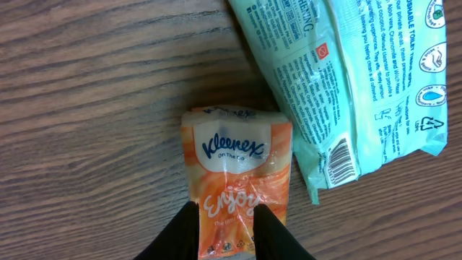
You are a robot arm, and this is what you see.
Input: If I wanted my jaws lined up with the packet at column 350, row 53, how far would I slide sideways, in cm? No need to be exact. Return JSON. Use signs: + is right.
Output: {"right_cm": 5}
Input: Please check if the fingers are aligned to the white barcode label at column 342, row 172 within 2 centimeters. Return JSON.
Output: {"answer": false}
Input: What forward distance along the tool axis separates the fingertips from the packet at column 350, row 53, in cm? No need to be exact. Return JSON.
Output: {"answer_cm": 3}
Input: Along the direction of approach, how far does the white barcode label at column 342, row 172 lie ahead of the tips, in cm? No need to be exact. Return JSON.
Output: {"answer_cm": 3}
